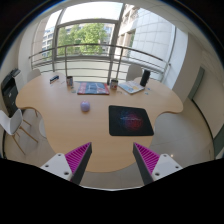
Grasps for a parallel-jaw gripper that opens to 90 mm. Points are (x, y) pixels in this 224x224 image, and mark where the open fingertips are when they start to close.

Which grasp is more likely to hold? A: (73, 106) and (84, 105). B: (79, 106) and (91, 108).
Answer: B

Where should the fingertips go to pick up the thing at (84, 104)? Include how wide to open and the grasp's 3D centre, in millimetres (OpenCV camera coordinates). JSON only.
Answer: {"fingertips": [[79, 107], [91, 106]], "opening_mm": 81, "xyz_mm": [-180, -29, 570]}

